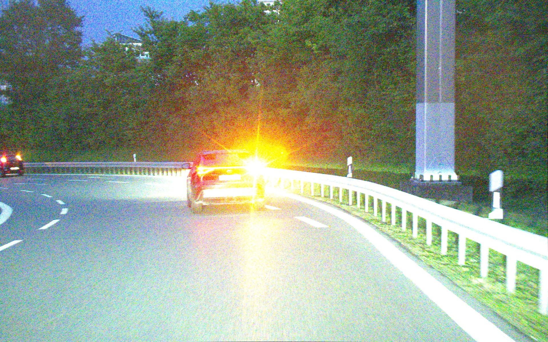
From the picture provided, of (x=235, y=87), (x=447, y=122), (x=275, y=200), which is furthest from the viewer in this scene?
(x=235, y=87)

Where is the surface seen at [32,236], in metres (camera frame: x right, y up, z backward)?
(-4.64, -1.33, -18.93)

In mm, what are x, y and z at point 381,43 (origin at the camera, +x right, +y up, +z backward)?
(4148, 4686, -37102)

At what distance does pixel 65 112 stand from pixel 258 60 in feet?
78.8

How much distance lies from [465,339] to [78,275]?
6007 mm

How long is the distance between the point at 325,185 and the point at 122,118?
110 feet

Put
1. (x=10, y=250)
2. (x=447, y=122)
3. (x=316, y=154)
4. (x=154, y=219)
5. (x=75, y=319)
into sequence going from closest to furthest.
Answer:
(x=75, y=319) → (x=10, y=250) → (x=154, y=219) → (x=447, y=122) → (x=316, y=154)

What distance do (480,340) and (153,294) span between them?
159 inches

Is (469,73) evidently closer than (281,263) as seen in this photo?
No

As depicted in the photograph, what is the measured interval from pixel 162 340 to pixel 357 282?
4.04 metres

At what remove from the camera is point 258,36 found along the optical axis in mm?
50971

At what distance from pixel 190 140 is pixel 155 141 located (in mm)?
4708

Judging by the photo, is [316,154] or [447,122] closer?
[447,122]

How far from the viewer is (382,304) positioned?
9.99 meters

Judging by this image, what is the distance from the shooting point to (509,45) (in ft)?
76.5

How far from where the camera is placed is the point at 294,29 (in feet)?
143

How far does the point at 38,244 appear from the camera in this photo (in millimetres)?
17055

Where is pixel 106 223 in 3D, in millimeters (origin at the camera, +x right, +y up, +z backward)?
(-3743, -1257, -22082)

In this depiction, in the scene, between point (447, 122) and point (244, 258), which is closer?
point (244, 258)

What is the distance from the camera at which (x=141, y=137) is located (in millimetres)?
63762

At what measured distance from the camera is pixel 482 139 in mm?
26477

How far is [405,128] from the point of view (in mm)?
34161

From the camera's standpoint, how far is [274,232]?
18632 millimetres
